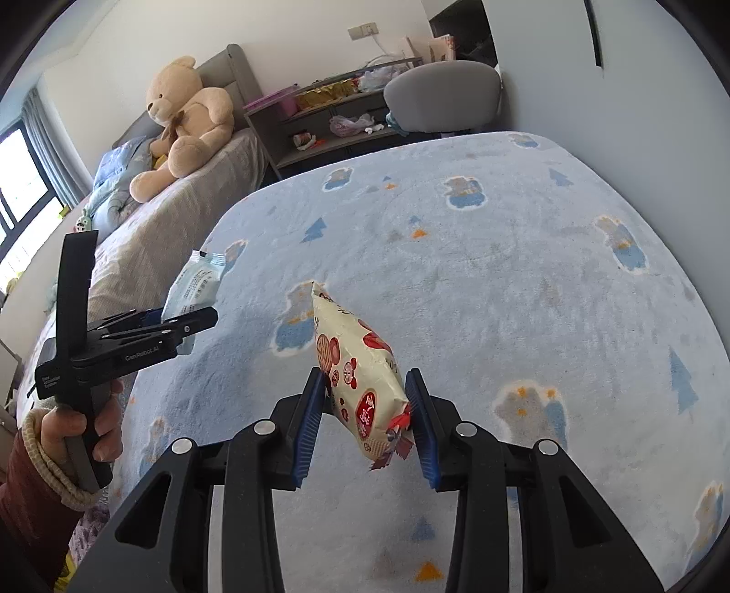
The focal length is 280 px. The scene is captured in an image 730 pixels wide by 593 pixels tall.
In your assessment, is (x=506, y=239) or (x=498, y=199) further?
(x=498, y=199)

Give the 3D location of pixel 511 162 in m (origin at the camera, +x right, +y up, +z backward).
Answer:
(0.221, 0.217, -0.342)

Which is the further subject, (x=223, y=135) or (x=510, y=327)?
(x=223, y=135)

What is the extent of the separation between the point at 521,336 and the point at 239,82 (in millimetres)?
1937

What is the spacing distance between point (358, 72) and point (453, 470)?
1268 millimetres

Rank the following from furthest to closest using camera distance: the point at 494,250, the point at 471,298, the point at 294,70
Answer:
the point at 294,70, the point at 494,250, the point at 471,298

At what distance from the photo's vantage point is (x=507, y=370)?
0.171 metres

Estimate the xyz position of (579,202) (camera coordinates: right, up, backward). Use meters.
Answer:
(0.259, 0.126, -0.249)

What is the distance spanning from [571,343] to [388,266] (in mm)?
180

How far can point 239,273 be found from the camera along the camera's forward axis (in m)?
0.352

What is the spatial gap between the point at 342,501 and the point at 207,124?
168.1cm

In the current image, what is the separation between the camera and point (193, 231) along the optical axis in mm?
876

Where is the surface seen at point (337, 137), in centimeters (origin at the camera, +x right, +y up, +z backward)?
(-13.6, 81.3, -117.2)

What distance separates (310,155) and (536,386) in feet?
4.180

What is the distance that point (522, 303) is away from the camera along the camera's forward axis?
0.199 metres

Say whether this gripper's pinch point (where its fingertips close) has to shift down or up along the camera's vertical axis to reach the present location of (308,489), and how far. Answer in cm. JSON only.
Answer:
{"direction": "down", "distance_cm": 8.8}

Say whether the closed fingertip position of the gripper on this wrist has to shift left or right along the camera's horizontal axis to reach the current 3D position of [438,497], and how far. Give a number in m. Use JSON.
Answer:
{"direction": "right", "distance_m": 0.042}

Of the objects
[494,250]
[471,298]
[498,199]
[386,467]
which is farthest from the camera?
[498,199]

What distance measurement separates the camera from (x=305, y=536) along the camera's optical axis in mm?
135

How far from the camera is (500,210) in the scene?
10.94 inches

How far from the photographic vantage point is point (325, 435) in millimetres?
181

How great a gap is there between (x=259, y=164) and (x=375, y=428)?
5.199ft

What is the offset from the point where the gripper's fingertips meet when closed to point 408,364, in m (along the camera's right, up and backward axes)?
(0.030, -0.006, -0.069)

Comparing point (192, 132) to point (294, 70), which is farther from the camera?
point (294, 70)

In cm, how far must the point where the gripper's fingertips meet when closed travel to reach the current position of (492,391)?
9.3

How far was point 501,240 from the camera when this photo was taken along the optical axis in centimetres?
24.9

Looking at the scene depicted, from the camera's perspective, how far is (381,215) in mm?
332
